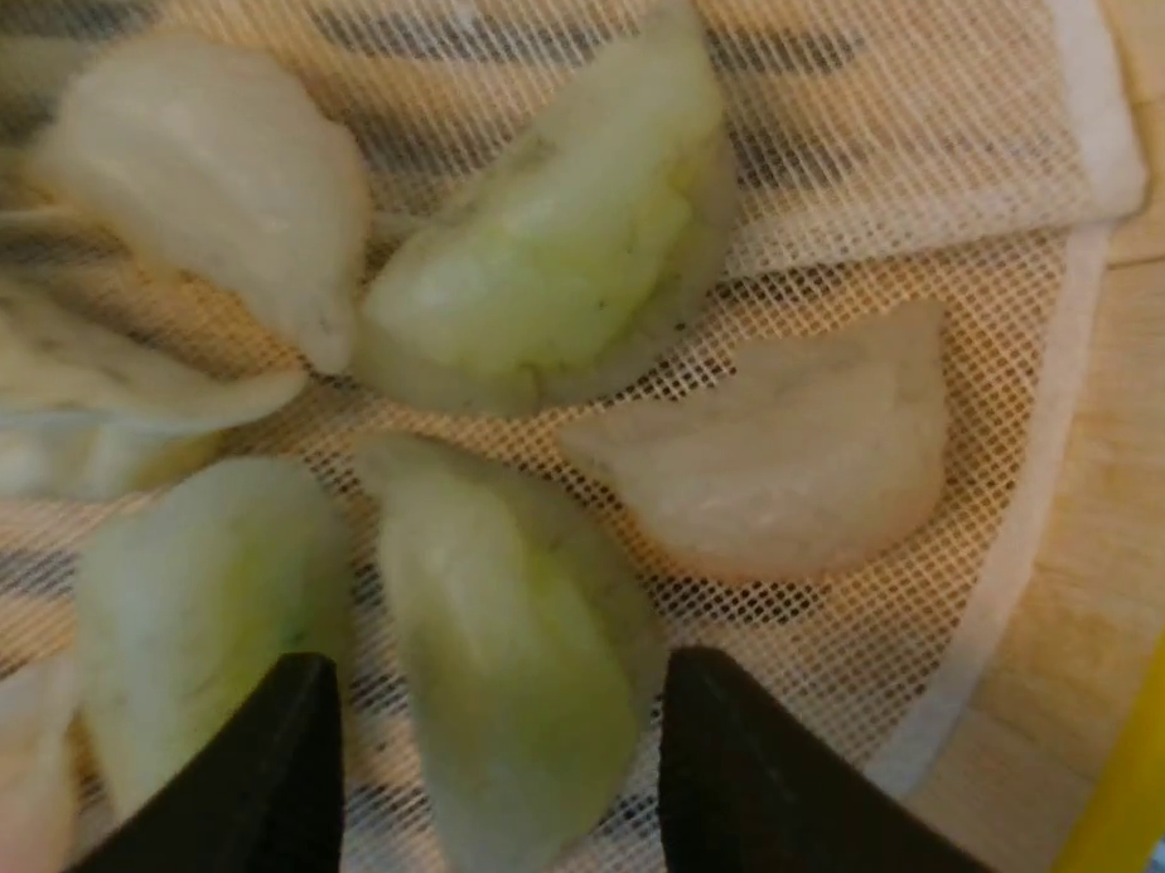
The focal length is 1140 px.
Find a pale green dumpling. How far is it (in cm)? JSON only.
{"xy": [501, 595], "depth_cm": 11.5}
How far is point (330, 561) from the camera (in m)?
0.128
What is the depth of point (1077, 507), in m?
0.121
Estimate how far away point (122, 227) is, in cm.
12.5
